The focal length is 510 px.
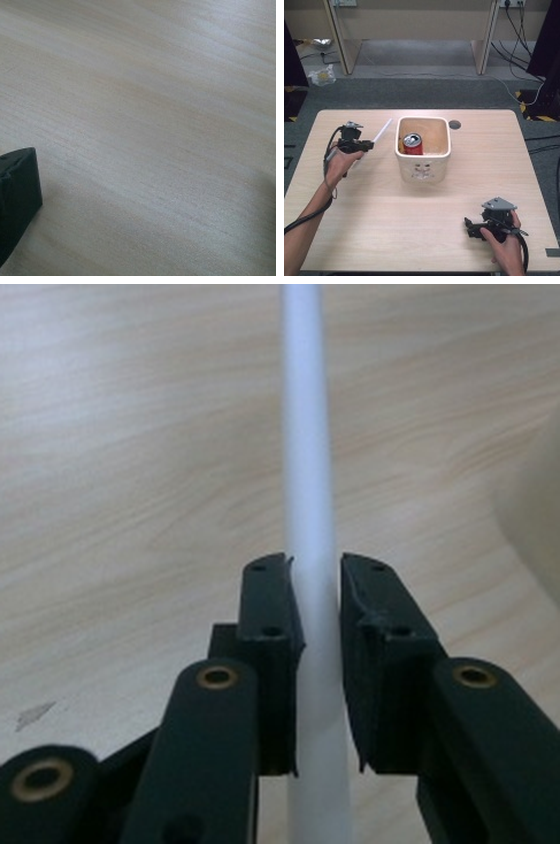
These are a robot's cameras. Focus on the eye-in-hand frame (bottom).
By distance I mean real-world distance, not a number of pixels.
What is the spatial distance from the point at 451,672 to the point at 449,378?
195 millimetres

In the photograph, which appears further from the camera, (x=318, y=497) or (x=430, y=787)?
(x=318, y=497)

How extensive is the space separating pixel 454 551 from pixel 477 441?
5.8cm

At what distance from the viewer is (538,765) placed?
0.054 m

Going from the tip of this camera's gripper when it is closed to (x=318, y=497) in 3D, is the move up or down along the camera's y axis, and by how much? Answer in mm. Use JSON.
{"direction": "up", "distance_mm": 22}

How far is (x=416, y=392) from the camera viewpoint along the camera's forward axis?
224 mm

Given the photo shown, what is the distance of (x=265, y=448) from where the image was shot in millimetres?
200

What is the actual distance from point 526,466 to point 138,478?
0.454ft

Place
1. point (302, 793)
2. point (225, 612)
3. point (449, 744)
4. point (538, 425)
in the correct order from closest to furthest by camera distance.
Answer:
point (449, 744) < point (302, 793) < point (225, 612) < point (538, 425)

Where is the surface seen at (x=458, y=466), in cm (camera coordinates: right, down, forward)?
(7.2, -3.9, 20.5)

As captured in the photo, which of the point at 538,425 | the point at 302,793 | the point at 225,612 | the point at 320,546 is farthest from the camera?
the point at 538,425

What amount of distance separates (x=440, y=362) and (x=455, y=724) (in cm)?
21.3

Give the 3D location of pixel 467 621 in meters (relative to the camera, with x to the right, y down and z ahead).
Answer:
(0.064, 0.020, 0.173)

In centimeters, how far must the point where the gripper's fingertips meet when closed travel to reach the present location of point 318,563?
1.0

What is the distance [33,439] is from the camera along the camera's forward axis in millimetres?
190

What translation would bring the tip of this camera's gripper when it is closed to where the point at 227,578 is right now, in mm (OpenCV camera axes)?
(-26, -2, 57)

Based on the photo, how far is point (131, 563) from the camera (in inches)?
6.68

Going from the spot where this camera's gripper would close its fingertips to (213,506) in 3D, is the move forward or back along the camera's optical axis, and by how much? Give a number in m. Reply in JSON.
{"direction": "forward", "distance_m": 0.070}

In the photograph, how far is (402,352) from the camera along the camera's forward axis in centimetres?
23.6

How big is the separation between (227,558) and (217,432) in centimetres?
5.7

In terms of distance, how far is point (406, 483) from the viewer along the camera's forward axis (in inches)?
7.82

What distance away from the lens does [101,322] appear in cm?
22.4

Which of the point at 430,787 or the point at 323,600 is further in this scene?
the point at 323,600

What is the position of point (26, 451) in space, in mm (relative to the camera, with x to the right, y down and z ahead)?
(-94, -42, 187)

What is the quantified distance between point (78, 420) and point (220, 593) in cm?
9.3

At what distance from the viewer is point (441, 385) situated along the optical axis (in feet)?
0.748

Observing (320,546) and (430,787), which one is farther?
(320,546)
